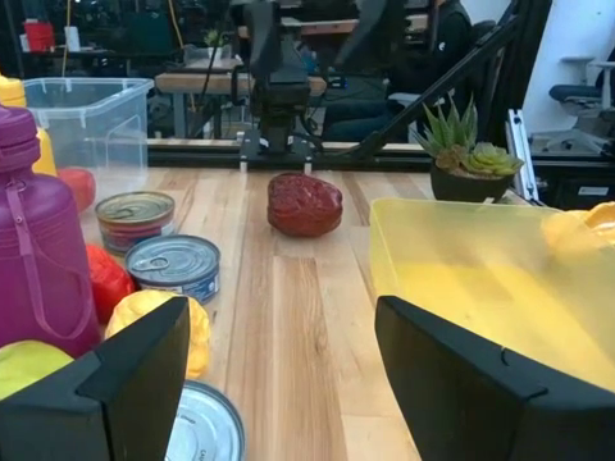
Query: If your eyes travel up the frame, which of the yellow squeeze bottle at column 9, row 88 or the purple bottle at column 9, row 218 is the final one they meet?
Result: the yellow squeeze bottle
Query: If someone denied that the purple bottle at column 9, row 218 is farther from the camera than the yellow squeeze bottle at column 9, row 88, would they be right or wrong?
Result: right
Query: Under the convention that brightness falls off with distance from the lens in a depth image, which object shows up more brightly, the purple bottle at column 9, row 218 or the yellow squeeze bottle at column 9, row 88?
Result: the purple bottle
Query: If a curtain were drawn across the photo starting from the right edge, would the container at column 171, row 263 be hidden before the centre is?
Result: no
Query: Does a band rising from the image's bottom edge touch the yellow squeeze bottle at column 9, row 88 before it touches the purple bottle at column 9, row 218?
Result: no
